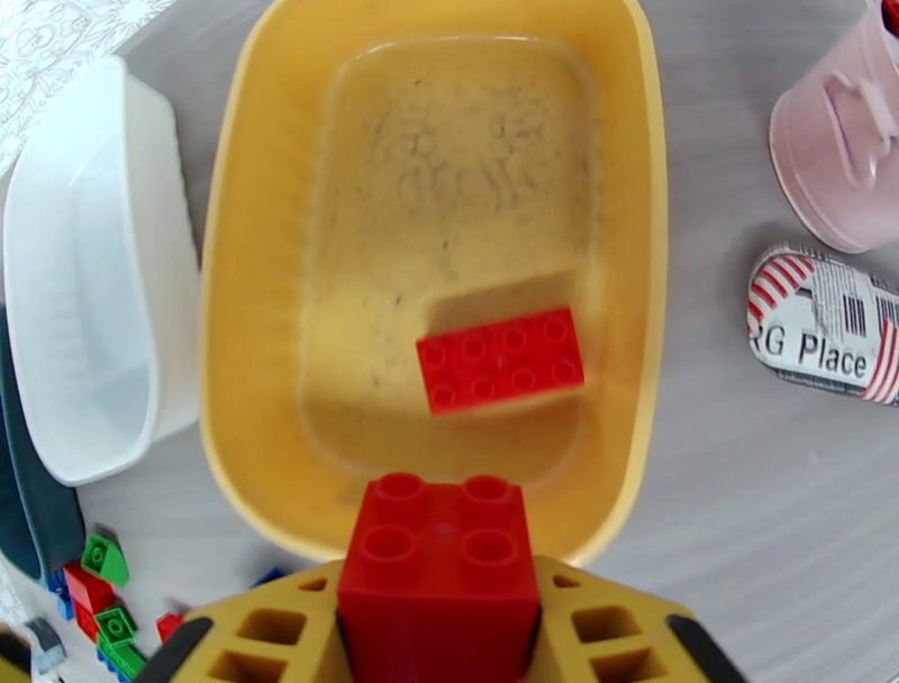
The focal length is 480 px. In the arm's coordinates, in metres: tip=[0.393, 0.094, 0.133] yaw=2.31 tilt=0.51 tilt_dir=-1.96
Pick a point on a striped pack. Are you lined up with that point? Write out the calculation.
Striped pack: pixel (826, 326)
Going straight down, the gripper lands at: (457, 582)
Error right in the picture ~ 0.136 m
Error up in the picture ~ 0.054 m
Picture right, in the arm's axes = (cos(yaw), sin(yaw)) = (cos(2.31), sin(2.31)) = (-0.674, 0.739)
Picture up, in the arm's axes = (-sin(yaw), cos(yaw)) = (-0.739, -0.674)
Move = error right * picture right + error up * picture up = 0.136 * (-0.674, 0.739) + 0.054 * (-0.739, -0.674) = (-0.132, 0.064) m
New position = tip + move = (0.393, 0.094) + (-0.132, 0.064) = (0.261, 0.158) m
Length of the move = sqrt((-0.132)**2 + 0.064**2) = 0.147 m
Lined up (within 0.02 m)? 0.147 >= 0.02, so no
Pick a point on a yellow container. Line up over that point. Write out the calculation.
Yellow container: pixel (259, 337)
Going straight down, the gripper lands at: (457, 582)
Error right in the picture ~ -0.104 m
Error up in the picture ~ 0.052 m
Picture right, in the arm's axes = (cos(yaw), sin(yaw)) = (cos(2.31), sin(2.31)) = (-0.674, 0.739)
Picture up, in the arm's axes = (-sin(yaw), cos(yaw)) = (-0.739, -0.674)
Move = error right * picture right + error up * picture up = -0.104 * (-0.674, 0.739) + 0.052 * (-0.739, -0.674) = (0.032, -0.112) m
New position = tip + move = (0.393, 0.094) + (0.032, -0.112) = (0.425, -0.018) m
Length of the move = sqrt(0.032**2 + (-0.112)**2) = 0.116 m
Lined up before moving (within 0.02 m)? 0.116 >= 0.02, so no
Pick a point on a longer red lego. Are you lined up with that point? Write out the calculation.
Longer red lego: pixel (500, 360)
Going straight down, the gripper lands at: (457, 582)
Error right in the picture ~ -0.003 m
Error up in the picture ~ 0.042 m
Picture right, in the arm's axes = (cos(yaw), sin(yaw)) = (cos(2.31), sin(2.31)) = (-0.674, 0.739)
Picture up, in the arm's axes = (-sin(yaw), cos(yaw)) = (-0.739, -0.674)
Move = error right * picture right + error up * picture up = -0.003 * (-0.674, 0.739) + 0.042 * (-0.739, -0.674) = (-0.029, -0.031) m
New position = tip + move = (0.393, 0.094) + (-0.029, -0.031) = (0.364, 0.063) m
Length of the move = sqrt((-0.029)**2 + (-0.031)**2) = 0.042 m
Lined up (within 0.02 m)? 0.042 >= 0.02, so no
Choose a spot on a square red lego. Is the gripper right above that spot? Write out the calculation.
Square red lego: pixel (438, 556)
Going straight down, the gripper lands at: (457, 582)
Error right in the picture ~ 0.001 m
Error up in the picture ~ 0.016 m
Picture right, in the arm's axes = (cos(yaw), sin(yaw)) = (cos(2.31), sin(2.31)) = (-0.674, 0.739)
Picture up, in the arm's axes = (-sin(yaw), cos(yaw)) = (-0.739, -0.674)
Move = error right * picture right + error up * picture up = 0.001 * (-0.674, 0.739) + 0.016 * (-0.739, -0.674) = (-0.012, -0.010) m
New position = tip + move = (0.393, 0.094) + (-0.012, -0.010) = (0.381, 0.084) m
Length of the move = sqrt((-0.012)**2 + (-0.010)**2) = 0.016 m
Lined up (within 0.02 m)? 0.016 < 0.02, so yes
